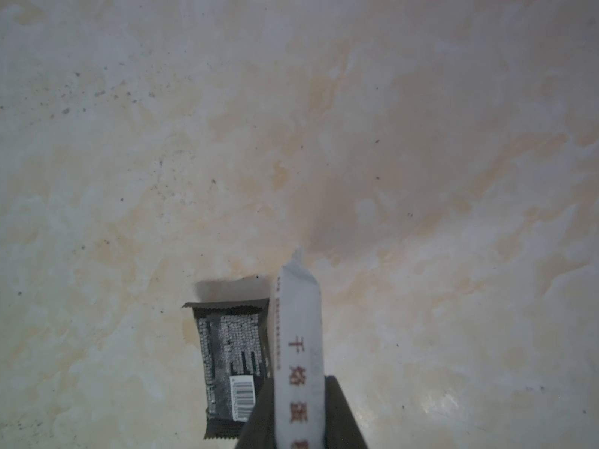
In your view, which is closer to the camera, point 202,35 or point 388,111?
point 388,111

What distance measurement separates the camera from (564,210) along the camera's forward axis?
0.415 feet

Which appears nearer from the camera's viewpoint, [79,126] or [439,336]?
[439,336]

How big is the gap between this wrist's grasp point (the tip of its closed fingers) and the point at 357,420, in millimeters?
85

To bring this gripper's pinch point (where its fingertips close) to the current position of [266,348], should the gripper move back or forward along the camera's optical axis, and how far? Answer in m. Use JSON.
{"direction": "forward", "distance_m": 0.058}

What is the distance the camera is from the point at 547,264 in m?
0.128

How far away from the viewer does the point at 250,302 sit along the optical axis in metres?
0.148

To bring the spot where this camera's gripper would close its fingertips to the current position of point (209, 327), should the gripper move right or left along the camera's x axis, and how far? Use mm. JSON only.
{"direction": "left", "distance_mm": 56}

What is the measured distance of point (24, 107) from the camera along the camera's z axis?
19.1 cm

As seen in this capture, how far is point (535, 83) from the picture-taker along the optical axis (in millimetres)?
128

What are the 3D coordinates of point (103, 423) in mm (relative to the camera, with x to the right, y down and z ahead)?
(-147, 139, 184)

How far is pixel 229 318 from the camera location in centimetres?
14.9

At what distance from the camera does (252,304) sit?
0.482 ft

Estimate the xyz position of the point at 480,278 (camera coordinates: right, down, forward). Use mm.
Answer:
(97, 27, 134)

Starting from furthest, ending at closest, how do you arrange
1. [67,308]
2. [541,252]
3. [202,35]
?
[67,308] > [202,35] > [541,252]

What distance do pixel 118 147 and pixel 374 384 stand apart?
0.719 ft

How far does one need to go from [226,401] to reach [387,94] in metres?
0.190

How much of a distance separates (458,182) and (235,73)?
14.3cm

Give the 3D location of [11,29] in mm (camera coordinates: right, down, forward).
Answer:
(-210, -133, 192)

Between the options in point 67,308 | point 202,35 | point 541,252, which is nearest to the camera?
point 541,252

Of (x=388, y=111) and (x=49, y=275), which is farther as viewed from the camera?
(x=49, y=275)

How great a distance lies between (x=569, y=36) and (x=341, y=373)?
20.2cm

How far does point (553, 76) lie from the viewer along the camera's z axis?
12.7cm

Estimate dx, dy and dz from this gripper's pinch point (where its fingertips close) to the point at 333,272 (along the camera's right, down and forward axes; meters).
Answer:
(0.019, -0.027, 0.056)

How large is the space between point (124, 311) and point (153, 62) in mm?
159

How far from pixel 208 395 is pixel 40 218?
176 mm

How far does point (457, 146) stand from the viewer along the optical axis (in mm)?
135
